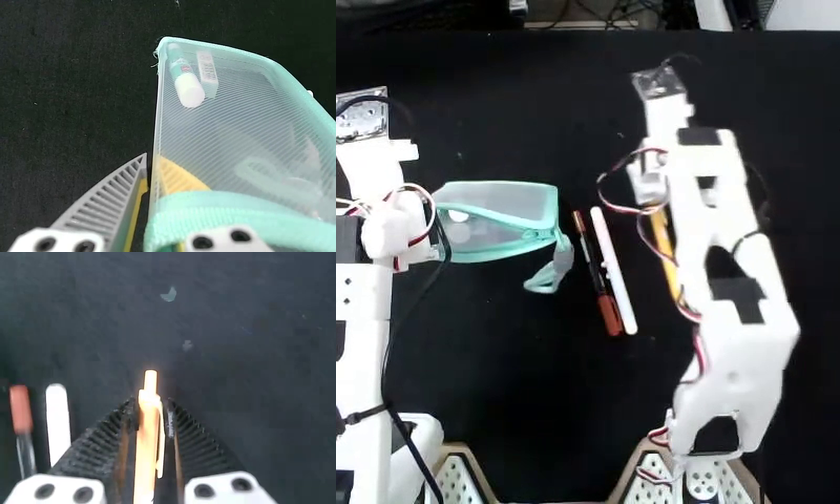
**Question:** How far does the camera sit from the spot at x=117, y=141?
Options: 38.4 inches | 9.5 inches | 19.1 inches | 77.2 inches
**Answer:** 9.5 inches

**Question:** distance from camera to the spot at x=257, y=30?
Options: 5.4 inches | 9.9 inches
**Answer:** 9.9 inches

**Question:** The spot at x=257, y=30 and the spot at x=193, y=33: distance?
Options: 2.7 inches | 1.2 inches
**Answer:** 2.7 inches

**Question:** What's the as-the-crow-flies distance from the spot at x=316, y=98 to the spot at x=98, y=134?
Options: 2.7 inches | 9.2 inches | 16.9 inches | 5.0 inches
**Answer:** 9.2 inches

